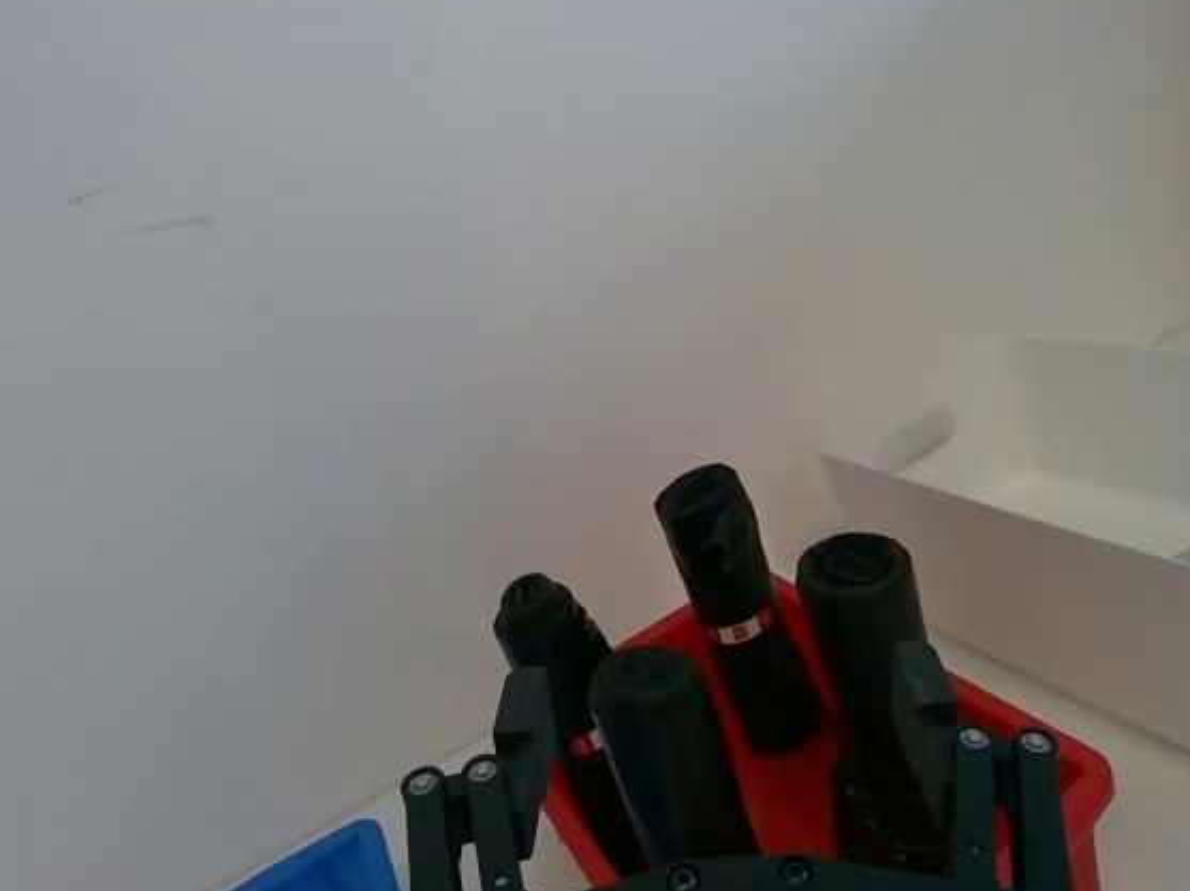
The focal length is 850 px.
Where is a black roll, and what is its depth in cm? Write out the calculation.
Position in the image: (648, 695)
Edge pixels: (617, 777), (722, 740)
Apparent size = √((722 − 617)² + (777 − 740)²) = 111 px
Physical size ≈ 3.7 cm
Distance from the camera = focal length × physical size / apparent size = 850 × 3.7 / 111 = 28.3 cm
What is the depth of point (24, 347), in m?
0.390
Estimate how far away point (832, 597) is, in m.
0.303
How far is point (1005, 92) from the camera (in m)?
0.663
